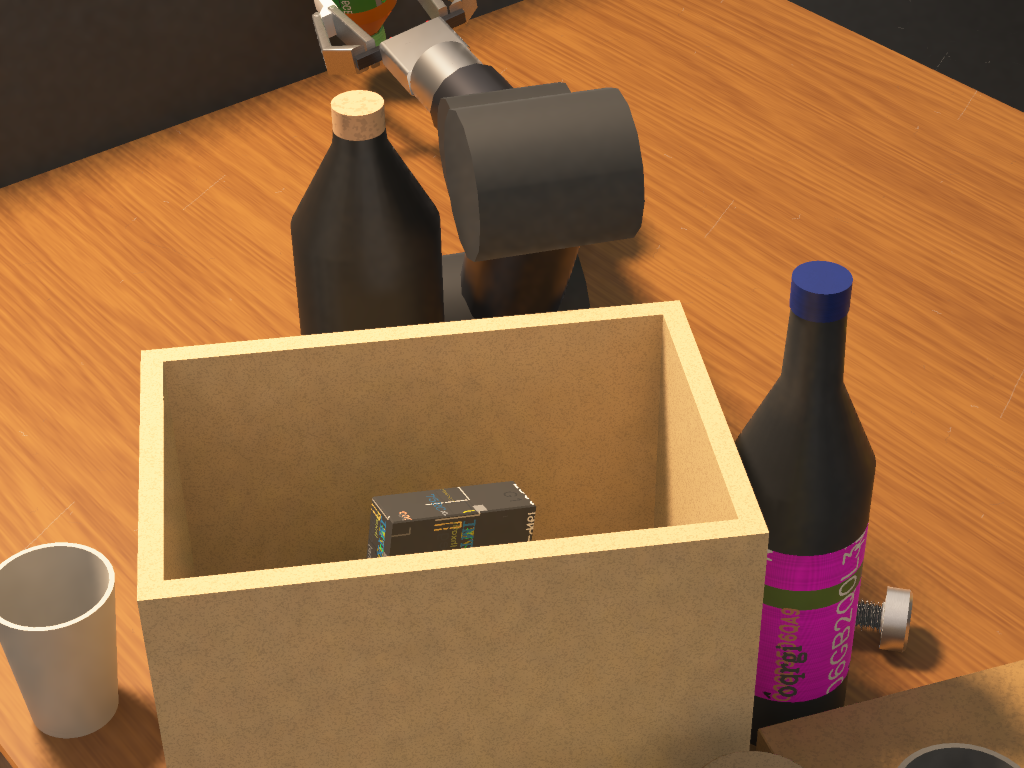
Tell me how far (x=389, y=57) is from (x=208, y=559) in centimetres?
58.2

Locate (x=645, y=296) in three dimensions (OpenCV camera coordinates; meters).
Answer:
(0.103, -0.067, 1.466)

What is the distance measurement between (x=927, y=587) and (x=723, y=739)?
0.26 m

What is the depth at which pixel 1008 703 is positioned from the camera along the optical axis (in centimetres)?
107.1

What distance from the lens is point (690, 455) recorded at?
1.02 meters

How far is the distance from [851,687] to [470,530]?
27.5 cm

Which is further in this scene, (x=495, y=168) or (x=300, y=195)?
(x=300, y=195)

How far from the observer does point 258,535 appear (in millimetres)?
1115

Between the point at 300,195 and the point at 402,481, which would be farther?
the point at 300,195

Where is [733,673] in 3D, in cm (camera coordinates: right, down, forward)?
(11.3, 14.7, 96.9)

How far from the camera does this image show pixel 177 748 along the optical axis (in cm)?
94.3

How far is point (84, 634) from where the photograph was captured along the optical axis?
105.8 cm

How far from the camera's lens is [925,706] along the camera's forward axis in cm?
107.0

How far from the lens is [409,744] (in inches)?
38.02

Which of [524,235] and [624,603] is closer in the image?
[624,603]

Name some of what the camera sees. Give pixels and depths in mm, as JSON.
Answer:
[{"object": "bottle", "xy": [809, 506], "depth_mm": 984}]

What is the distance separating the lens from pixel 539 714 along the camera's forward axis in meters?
0.97

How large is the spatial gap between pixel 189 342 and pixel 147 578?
1.802 feet
